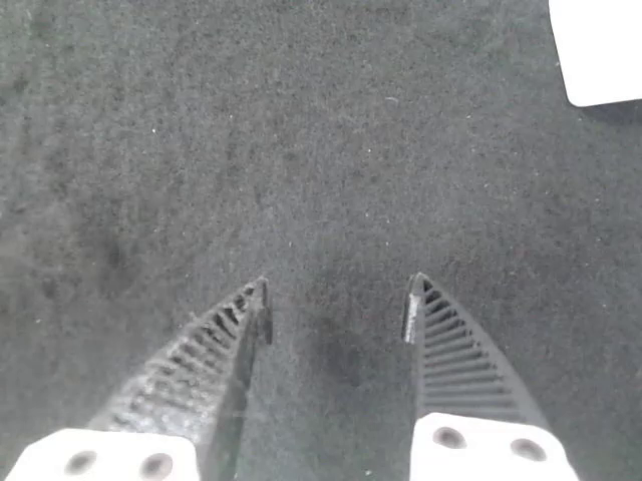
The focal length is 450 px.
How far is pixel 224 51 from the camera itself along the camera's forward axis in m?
0.159

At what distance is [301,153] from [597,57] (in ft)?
0.338

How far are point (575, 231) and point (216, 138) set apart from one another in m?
0.119

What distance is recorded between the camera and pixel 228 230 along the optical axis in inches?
5.85

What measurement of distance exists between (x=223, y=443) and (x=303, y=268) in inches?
2.63

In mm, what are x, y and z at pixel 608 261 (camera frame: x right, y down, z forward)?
(90, 9, 141)

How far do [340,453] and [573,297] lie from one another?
0.278 ft

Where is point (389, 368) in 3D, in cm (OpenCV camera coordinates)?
(2.2, 4.1, 13.9)

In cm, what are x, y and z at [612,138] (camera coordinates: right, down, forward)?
(9.5, -3.0, 14.7)

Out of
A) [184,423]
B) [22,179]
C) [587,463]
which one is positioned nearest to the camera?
[184,423]

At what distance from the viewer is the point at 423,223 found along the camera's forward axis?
145 millimetres

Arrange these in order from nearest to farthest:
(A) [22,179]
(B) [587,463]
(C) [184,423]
1. (C) [184,423]
2. (B) [587,463]
3. (A) [22,179]

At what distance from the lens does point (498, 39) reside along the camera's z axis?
0.154m

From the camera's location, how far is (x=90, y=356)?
145 mm

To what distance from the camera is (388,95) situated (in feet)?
0.502

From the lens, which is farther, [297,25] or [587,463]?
[297,25]

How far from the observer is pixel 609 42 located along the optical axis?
0.152 metres

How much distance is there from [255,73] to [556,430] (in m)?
0.147

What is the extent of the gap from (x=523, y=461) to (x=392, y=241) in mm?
81

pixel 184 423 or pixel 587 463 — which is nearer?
pixel 184 423

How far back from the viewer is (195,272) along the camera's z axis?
0.147 m

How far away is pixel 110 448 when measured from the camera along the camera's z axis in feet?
0.243
